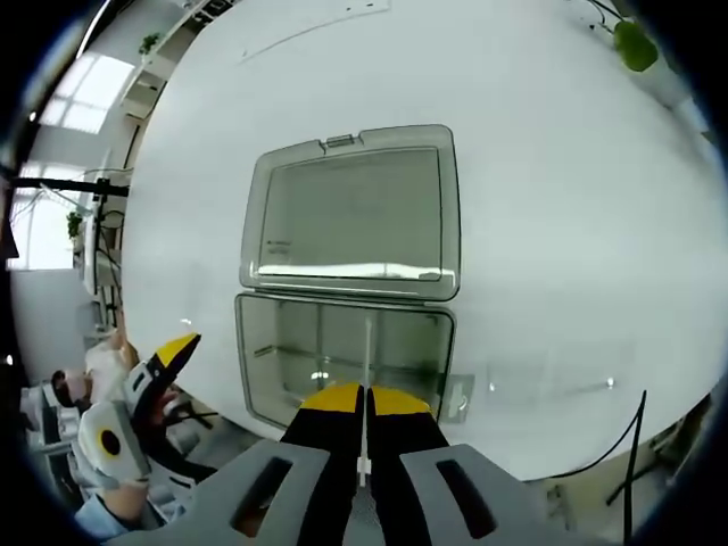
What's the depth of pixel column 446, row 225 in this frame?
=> 13.6 cm from the camera.
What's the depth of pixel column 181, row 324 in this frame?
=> 27.7 cm from the camera.
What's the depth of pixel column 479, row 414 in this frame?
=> 15.8 cm from the camera.
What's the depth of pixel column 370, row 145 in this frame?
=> 15.2 cm from the camera.
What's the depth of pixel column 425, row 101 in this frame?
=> 16.2 cm from the camera.
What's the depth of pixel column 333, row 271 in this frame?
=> 16.0 cm from the camera.
